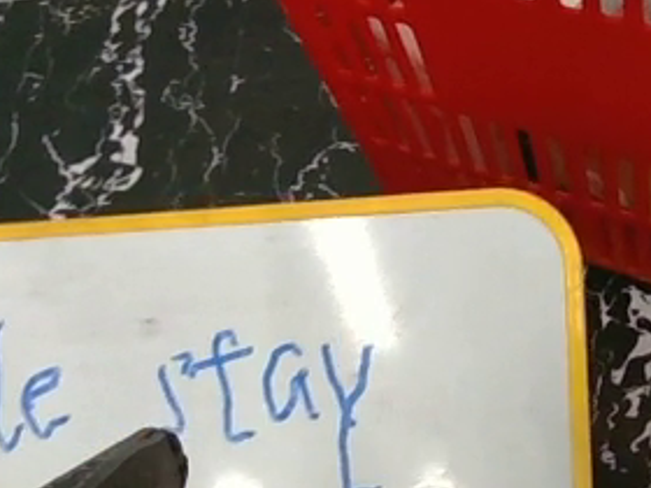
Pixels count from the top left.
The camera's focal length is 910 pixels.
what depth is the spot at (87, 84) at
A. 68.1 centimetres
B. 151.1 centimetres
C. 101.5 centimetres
A
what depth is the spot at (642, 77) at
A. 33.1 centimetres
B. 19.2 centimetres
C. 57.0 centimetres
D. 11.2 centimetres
A
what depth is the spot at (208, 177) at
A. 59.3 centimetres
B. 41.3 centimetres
A
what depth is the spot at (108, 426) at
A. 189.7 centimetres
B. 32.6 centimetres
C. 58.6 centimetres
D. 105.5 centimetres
B
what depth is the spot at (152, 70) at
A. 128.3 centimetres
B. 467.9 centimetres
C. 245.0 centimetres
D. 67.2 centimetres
D
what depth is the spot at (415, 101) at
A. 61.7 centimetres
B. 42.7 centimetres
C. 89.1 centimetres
B
